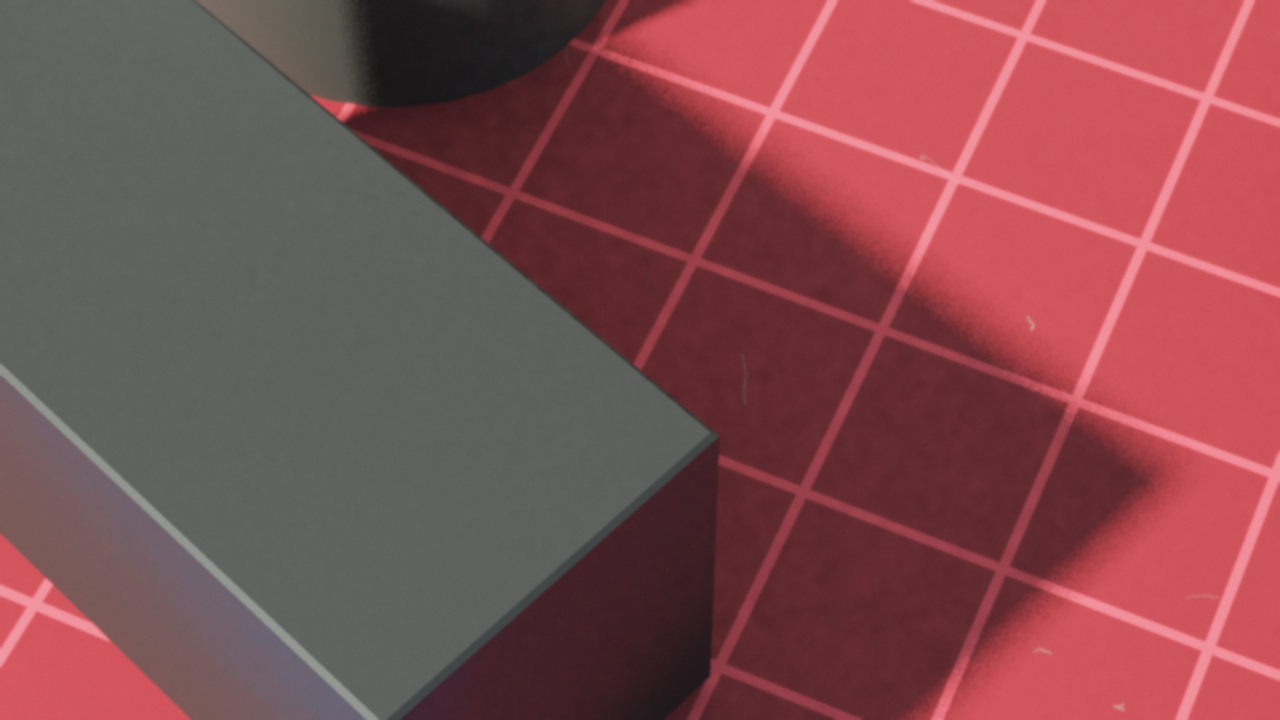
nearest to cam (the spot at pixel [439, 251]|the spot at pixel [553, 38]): The spot at pixel [439, 251]
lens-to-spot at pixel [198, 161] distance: 37.8 cm
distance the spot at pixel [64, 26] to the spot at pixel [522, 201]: 9.2 cm
